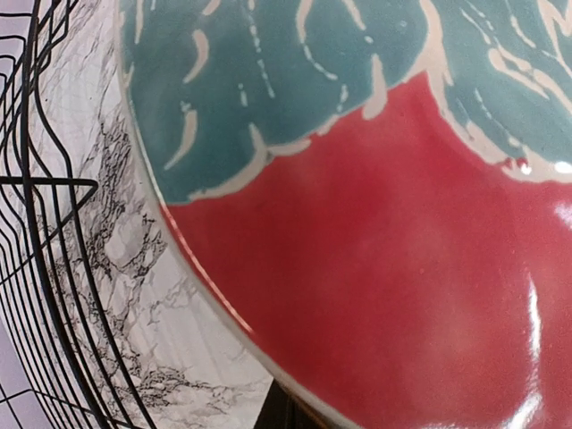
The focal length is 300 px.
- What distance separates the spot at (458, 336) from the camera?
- 78 millimeters from the camera.
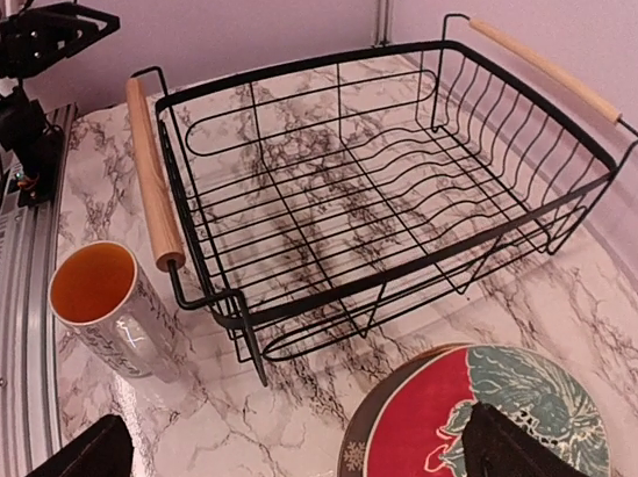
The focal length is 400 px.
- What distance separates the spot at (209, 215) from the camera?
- 502 millimeters from the camera.
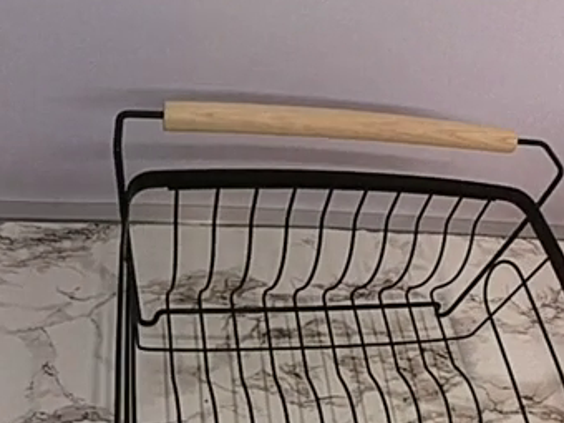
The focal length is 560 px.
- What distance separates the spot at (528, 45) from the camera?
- 449 millimeters from the camera.
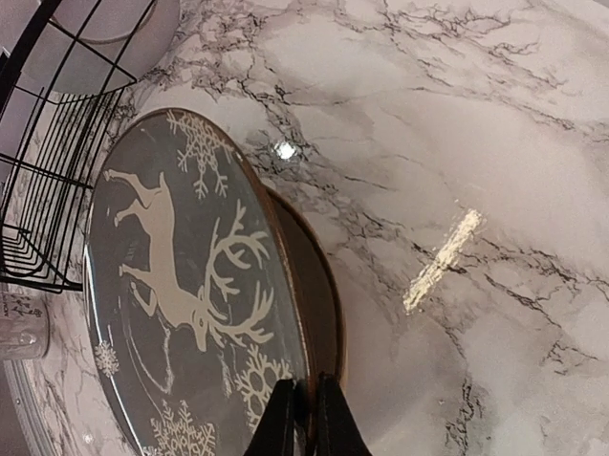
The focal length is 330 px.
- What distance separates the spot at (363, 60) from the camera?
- 197 millimeters from the camera.
